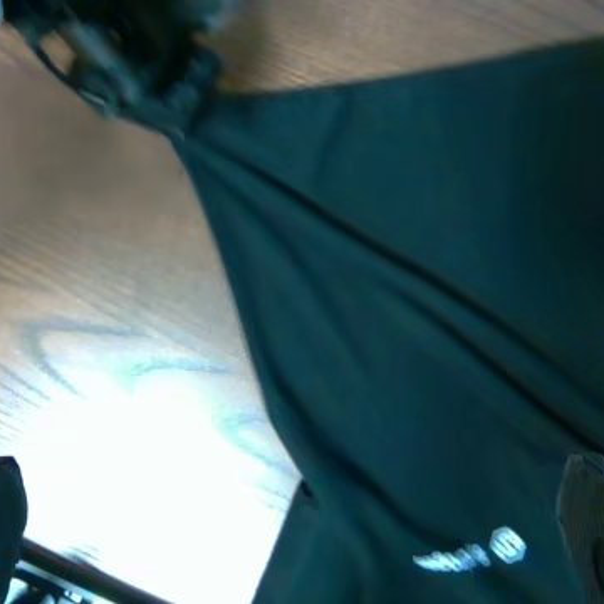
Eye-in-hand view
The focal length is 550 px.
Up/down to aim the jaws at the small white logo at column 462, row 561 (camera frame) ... down
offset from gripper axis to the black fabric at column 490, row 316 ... 17cm to the right, then 14cm down
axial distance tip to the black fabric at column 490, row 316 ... 35cm
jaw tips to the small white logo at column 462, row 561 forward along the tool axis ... 24cm
